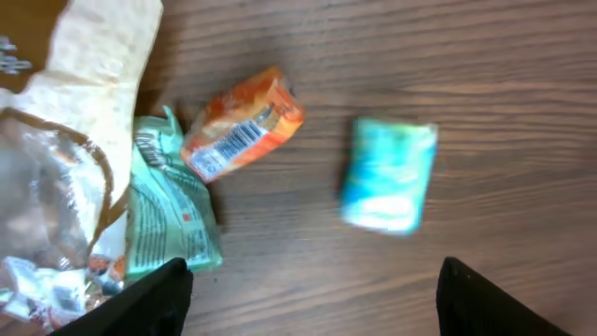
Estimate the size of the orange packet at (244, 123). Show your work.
True size ≈ 7.1 cm
Edges: (183, 158), (292, 96)
Size in pixels = √((292 − 183)² + (158 − 96)²) = 125 px
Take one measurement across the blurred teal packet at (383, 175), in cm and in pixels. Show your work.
True size ≈ 5.7 cm
Edges: (347, 169), (427, 182)
Size in pixels = √((427 − 347)² + (182 − 169)²) = 81 px
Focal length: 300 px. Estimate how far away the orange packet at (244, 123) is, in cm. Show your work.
Depth = focal length × true size / size in pixels = 300 × 7.1 / 125 = 17.0 cm
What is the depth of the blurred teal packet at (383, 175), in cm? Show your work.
Depth = focal length × true size / size in pixels = 300 × 5.7 / 81 = 21.1 cm
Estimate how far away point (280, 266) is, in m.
0.253
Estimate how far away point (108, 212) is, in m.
0.179
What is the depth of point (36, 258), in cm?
18.6
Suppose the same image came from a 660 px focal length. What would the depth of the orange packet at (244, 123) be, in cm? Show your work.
Depth = focal length × true size / size in pixels = 660 × 7.1 / 125 = 37.5 cm
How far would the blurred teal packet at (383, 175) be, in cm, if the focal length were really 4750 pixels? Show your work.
Depth = focal length × true size / size in pixels = 4750 × 5.7 / 81 = 334.3 cm
